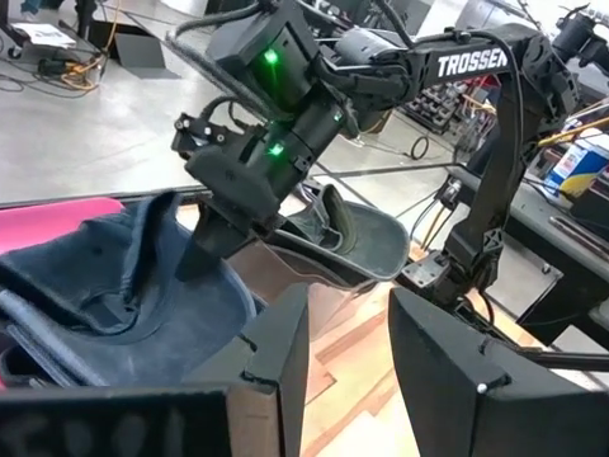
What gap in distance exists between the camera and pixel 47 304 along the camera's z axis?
1.124 ft

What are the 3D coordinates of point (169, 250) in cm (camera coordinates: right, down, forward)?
(-12.5, 2.1, 38.4)

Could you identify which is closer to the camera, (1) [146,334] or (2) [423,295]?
(1) [146,334]

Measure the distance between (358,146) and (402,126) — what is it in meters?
1.212

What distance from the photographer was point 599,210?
100.0 centimetres

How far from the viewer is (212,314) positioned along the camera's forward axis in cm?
35.4

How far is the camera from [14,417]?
36mm

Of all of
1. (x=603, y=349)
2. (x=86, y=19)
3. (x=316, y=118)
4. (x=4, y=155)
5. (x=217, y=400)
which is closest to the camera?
(x=217, y=400)

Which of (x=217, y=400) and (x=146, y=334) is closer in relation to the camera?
(x=217, y=400)

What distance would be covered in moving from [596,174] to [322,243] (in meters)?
0.920

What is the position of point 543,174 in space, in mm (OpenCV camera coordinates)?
(687, -155, 1153)

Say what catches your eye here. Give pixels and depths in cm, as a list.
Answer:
- hat [98, 286]: 39.0 cm

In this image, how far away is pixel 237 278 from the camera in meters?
0.367

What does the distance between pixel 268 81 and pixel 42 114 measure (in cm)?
268.2

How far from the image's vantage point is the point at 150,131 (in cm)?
279.9

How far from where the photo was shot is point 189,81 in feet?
12.714

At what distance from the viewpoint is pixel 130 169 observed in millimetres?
2343

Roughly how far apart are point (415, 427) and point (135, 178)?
243.1 cm
